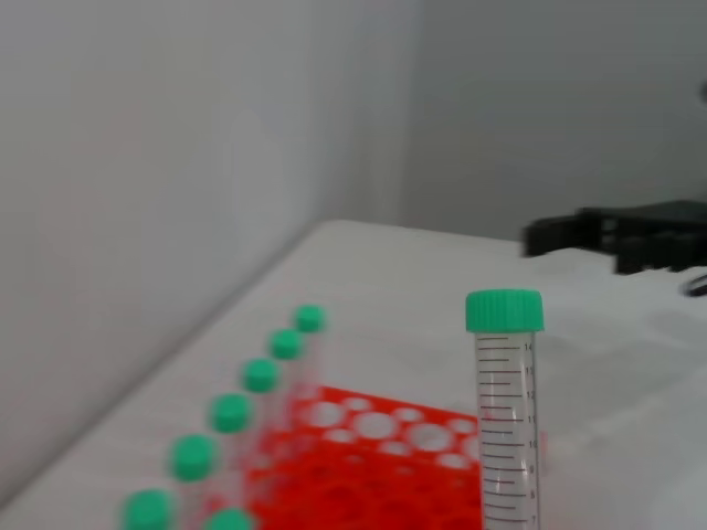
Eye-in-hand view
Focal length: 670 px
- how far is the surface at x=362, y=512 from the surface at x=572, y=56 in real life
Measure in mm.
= 883
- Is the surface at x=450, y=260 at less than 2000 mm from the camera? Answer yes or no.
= Yes.
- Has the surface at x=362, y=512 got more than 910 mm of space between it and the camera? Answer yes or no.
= No.
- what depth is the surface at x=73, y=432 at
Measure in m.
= 0.550
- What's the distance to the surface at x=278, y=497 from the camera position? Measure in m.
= 0.450
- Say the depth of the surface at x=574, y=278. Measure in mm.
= 828
